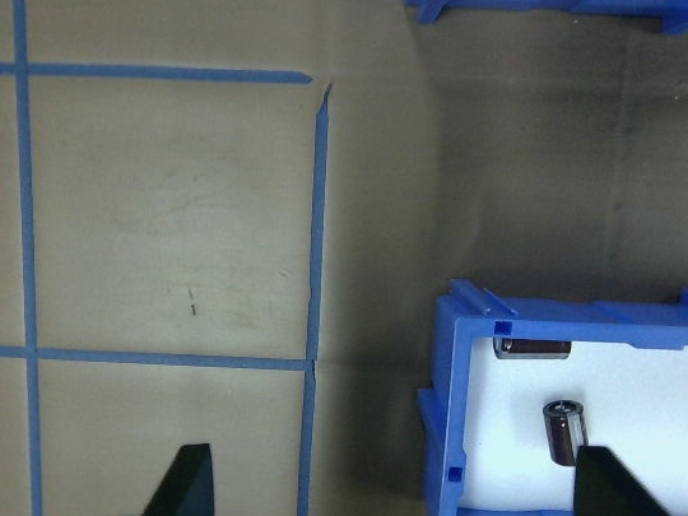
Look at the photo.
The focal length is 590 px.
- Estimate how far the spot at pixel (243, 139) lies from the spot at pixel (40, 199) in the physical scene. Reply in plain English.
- About 0.175 meters apart.
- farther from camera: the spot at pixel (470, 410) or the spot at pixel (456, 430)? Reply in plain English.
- My answer is the spot at pixel (470, 410).
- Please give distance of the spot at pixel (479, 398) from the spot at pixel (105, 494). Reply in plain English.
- Estimated: 0.338 meters.
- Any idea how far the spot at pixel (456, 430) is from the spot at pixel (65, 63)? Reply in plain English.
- The distance is about 0.401 meters.
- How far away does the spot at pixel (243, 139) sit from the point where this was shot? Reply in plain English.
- I'd say 0.472 meters.
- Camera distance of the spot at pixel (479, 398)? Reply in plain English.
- Estimated at 0.477 meters.
